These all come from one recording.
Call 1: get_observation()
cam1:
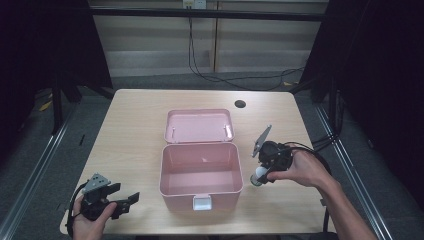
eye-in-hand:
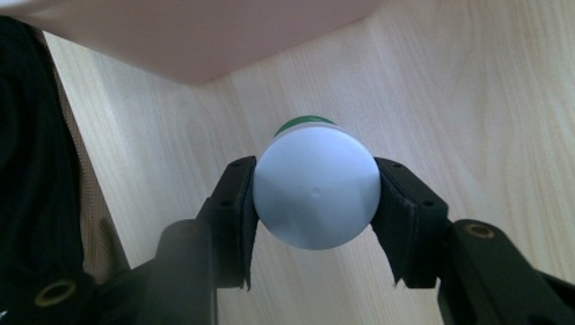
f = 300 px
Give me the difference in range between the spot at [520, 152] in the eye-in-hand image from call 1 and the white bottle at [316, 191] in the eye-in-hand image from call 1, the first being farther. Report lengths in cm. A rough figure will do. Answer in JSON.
{"result_cm": 10}
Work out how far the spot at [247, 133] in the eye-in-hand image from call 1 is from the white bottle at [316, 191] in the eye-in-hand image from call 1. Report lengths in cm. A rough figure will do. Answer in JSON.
{"result_cm": 12}
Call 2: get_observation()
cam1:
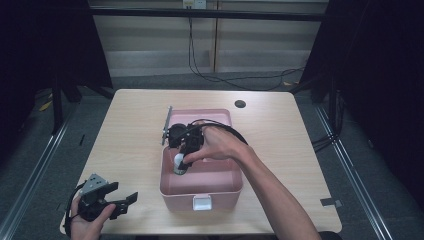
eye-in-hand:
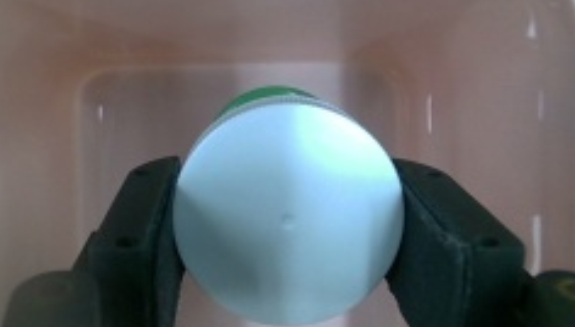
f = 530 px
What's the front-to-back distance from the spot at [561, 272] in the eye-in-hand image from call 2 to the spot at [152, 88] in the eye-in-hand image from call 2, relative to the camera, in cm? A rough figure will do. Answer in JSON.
{"result_cm": 16}
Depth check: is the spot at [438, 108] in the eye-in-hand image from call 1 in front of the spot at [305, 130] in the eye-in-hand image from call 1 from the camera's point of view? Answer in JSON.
{"result": false}
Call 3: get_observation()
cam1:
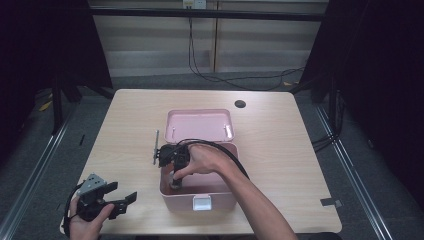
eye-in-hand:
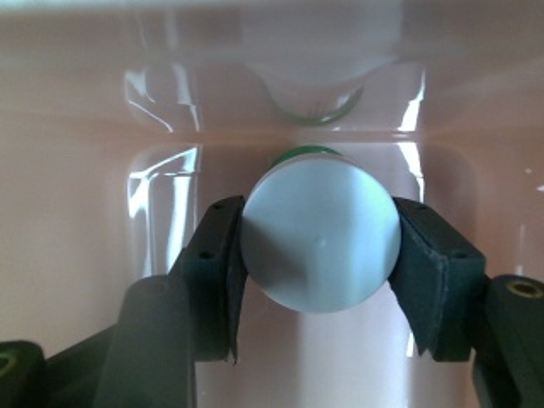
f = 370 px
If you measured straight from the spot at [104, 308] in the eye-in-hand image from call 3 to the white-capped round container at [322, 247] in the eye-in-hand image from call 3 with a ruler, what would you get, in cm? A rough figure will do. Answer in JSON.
{"result_cm": 11}
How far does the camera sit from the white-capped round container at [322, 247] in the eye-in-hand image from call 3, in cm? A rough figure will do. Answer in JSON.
{"result_cm": 9}
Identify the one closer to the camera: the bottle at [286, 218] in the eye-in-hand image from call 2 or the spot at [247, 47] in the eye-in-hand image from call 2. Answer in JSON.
{"result": "bottle at [286, 218] in the eye-in-hand image from call 2"}
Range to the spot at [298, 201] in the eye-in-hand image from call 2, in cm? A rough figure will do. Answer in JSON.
{"result_cm": 9}
